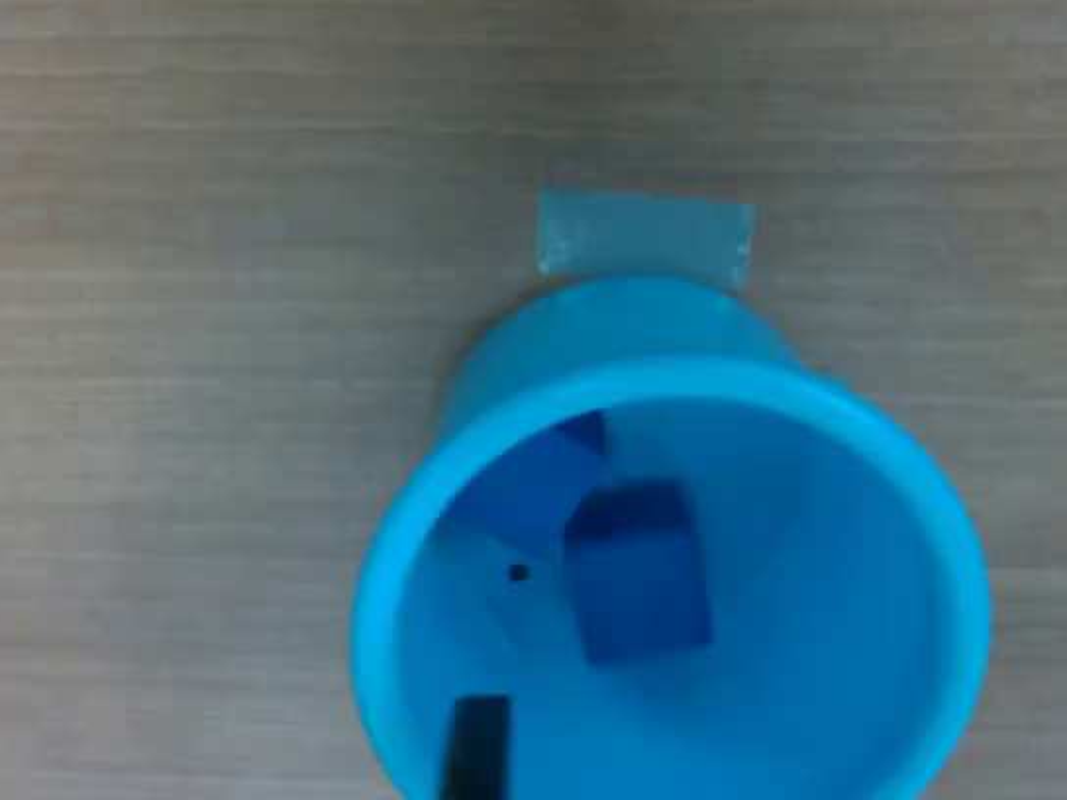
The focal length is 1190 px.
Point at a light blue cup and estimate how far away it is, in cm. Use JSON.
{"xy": [834, 683], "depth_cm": 21.9}
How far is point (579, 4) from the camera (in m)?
0.228
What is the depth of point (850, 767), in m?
0.205
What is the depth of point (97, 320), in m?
0.245
